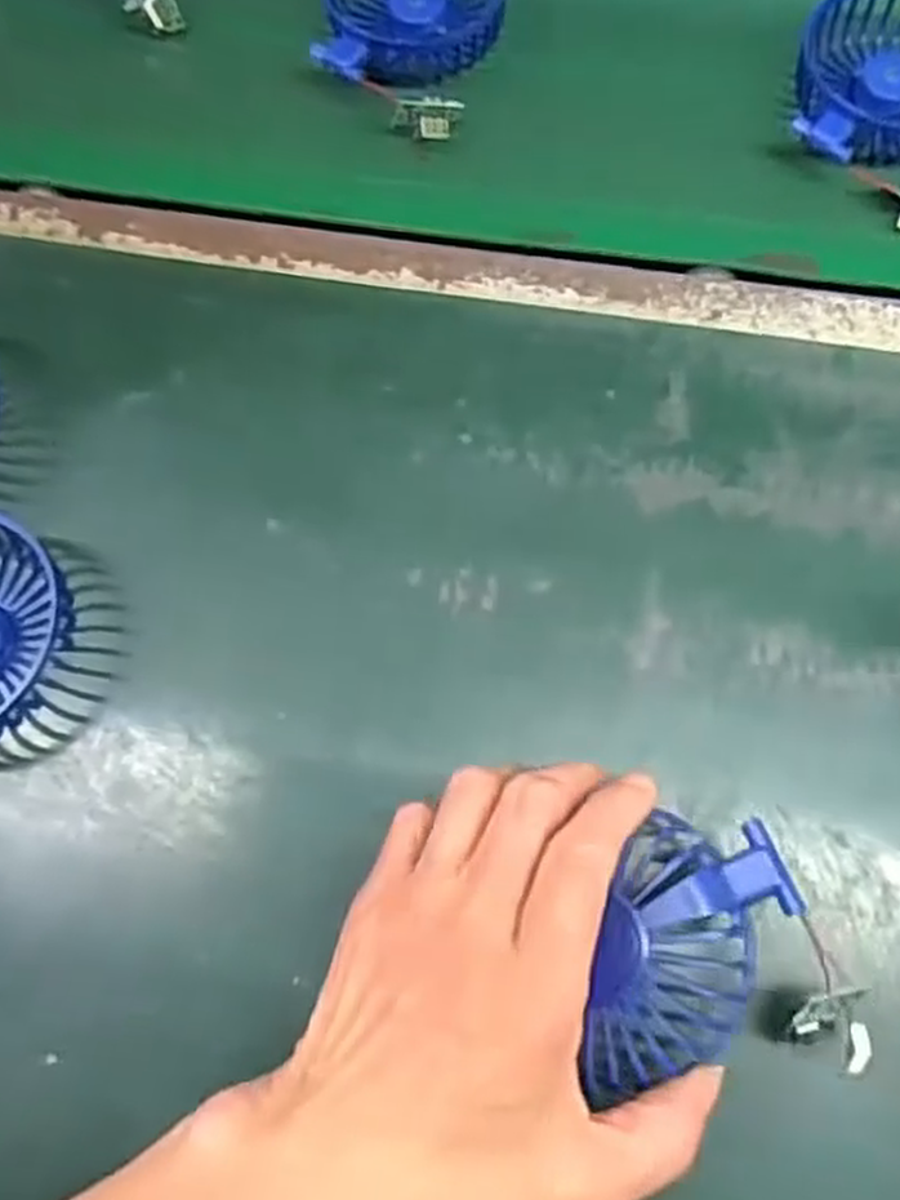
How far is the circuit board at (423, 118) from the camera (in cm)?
46.0
